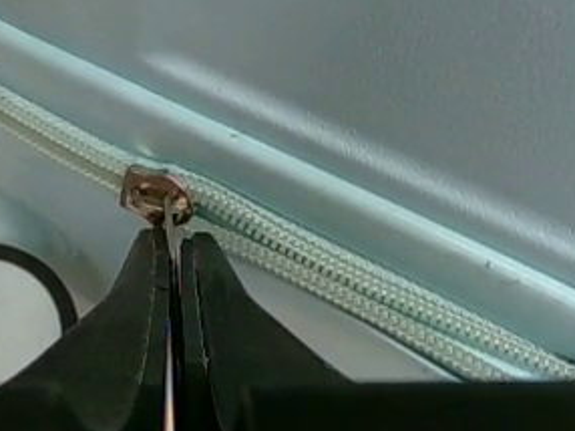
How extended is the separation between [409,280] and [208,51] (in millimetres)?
52

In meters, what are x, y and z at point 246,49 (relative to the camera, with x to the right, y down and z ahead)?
(-0.007, -0.027, 0.126)

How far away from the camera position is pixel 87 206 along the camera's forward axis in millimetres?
182

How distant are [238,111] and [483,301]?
0.169 ft

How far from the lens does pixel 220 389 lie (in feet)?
0.262

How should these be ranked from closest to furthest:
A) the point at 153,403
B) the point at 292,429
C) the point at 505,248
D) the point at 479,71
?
1. the point at 292,429
2. the point at 153,403
3. the point at 479,71
4. the point at 505,248

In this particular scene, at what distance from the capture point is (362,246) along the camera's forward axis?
141 mm

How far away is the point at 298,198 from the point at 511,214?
35 mm

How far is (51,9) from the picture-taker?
14.1 cm

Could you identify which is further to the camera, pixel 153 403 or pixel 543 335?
pixel 543 335

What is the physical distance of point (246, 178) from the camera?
0.470 feet

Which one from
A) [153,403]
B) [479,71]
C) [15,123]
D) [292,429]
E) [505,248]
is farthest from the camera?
[15,123]

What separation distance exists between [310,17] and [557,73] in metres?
0.034

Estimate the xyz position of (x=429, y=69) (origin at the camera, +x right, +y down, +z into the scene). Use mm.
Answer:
(19, -20, 112)

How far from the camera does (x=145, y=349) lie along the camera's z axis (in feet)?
0.297

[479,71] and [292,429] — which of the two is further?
[479,71]

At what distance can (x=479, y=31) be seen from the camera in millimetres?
104

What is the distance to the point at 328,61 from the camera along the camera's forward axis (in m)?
0.119

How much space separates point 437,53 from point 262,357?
0.048 metres

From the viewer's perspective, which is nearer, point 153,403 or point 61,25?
point 153,403

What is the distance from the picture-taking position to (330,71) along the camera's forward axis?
0.121 metres

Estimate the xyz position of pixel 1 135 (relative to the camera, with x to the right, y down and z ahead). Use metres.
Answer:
(-0.066, -0.018, 0.175)

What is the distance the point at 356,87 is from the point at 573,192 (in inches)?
1.33
